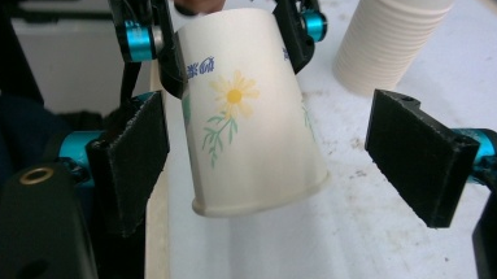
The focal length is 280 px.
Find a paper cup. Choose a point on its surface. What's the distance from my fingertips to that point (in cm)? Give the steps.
Where the fingertips would meet: at (267, 139), depth ~ 11.2 cm
Paper cup: at (260, 169), depth ~ 11.1 cm
Ahead = object depth - fingertip depth = 11.1 - 11.2 = -0.1 cm
Right of the fingertips ~ -0.3 cm
Down from the fingertips ~ 1.2 cm
Total distance = sqrt(ahead**2 + right**2 + down**2) = sqrt((-0.1)**2 + (-0.3)**2 + 1.2**2) = 1.2 cm
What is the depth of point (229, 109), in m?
0.112
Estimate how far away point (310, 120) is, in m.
0.276
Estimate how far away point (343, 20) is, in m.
0.393
